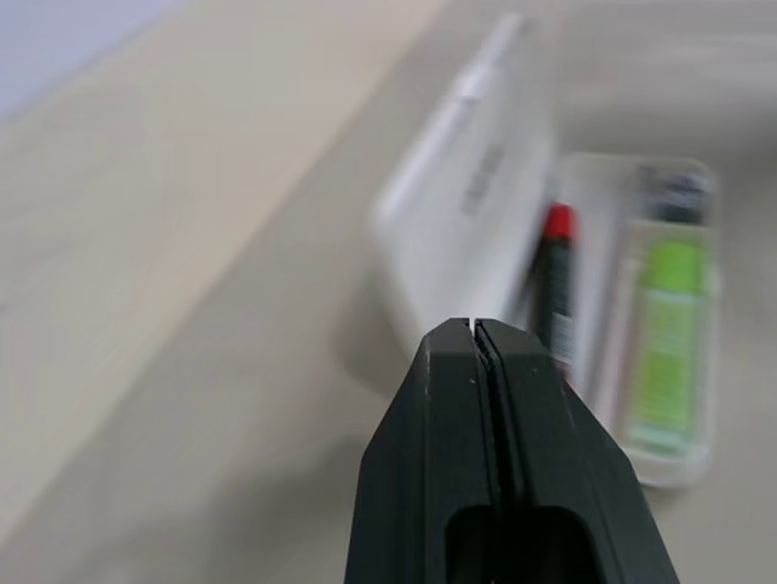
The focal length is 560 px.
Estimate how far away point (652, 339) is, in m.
0.229
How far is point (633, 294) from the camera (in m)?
0.253
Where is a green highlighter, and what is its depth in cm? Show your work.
Pixel: (665, 386)
Endpoints: (638, 343), (696, 349)
Size in the image = √((696 - 638)² + (349 - 343)²) = 58 px
Real size ≈ 2.3 cm
Depth = focal length · real size / size in the image = 560 · 2.3 / 58 = 22.2 cm
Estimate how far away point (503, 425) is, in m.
0.066
